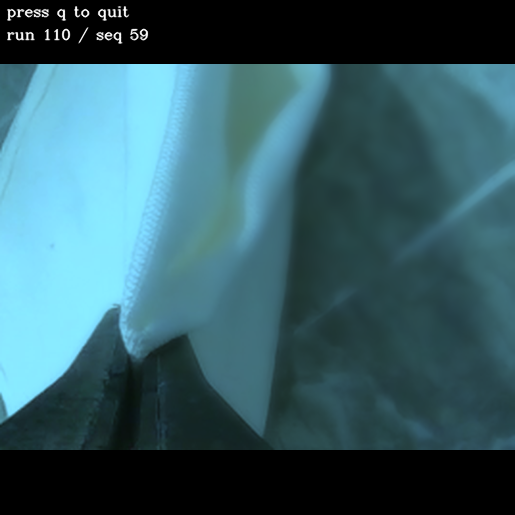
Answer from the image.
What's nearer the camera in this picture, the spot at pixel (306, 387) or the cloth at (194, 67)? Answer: The cloth at (194, 67)
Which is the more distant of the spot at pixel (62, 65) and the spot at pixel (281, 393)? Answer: The spot at pixel (62, 65)
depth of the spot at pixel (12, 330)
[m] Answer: About 0.352 m
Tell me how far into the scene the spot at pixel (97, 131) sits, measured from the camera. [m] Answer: About 0.299 m
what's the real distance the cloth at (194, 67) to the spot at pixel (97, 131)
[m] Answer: About 0.134 m
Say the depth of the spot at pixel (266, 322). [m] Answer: About 0.216 m
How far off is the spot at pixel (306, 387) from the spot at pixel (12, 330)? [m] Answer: About 0.177 m
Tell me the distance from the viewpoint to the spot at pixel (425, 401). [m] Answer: About 0.206 m
